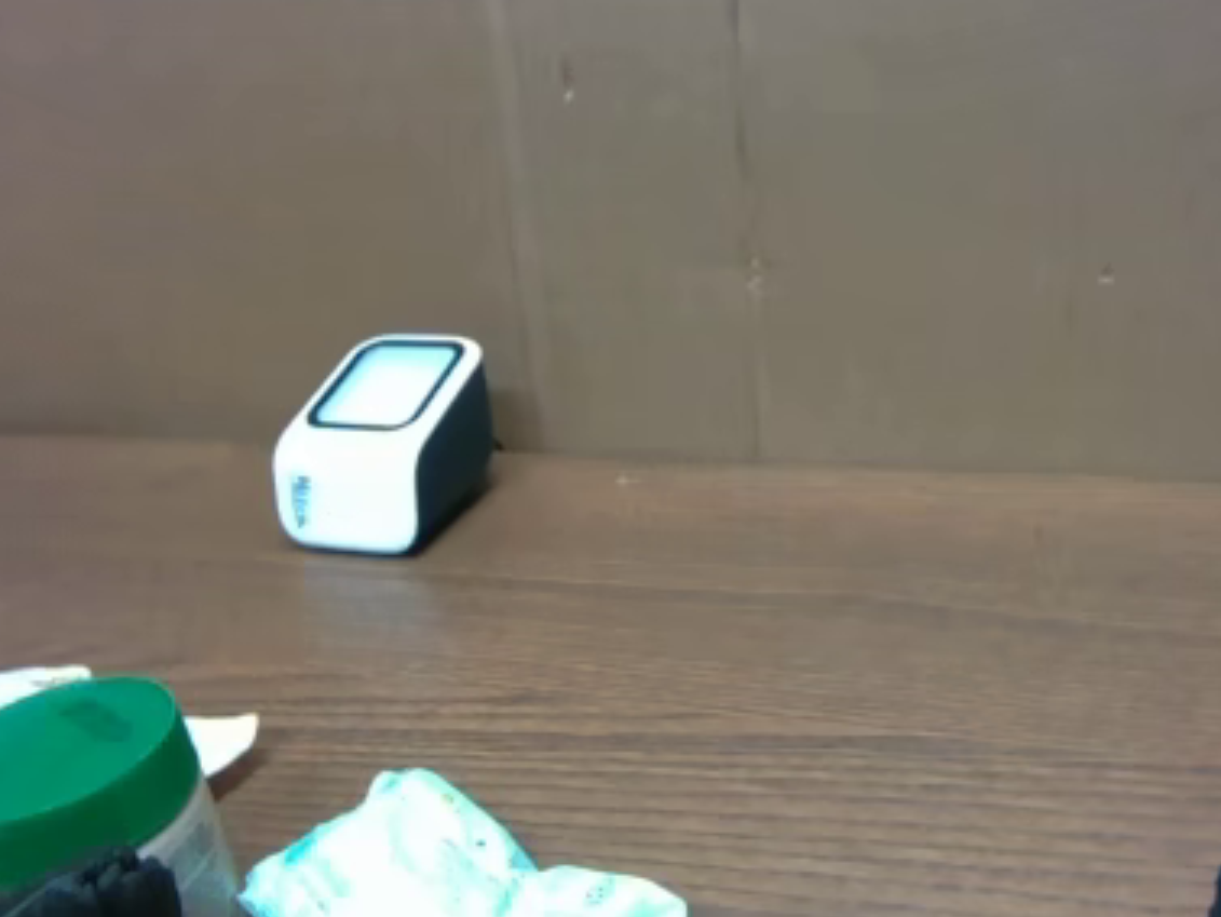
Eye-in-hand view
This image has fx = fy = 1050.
To grasp the white box-shaped barcode scanner, the gripper must open about 12.0 cm.
Out of the green-lidded jar and the white box-shaped barcode scanner, closest to the camera is the green-lidded jar.
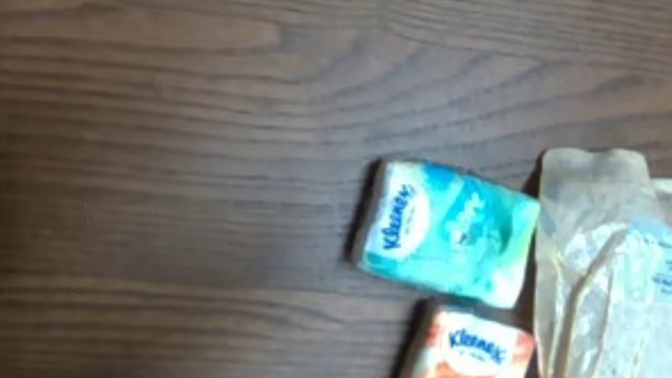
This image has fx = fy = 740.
To grasp the teal packet at 447,228, the gripper must open about 5.3 cm.
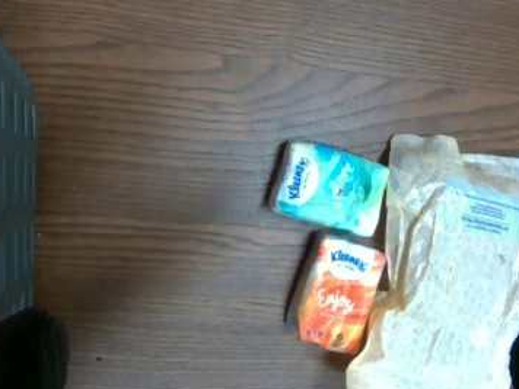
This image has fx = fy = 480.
To grasp the orange pack, the gripper must open about 5.3 cm.
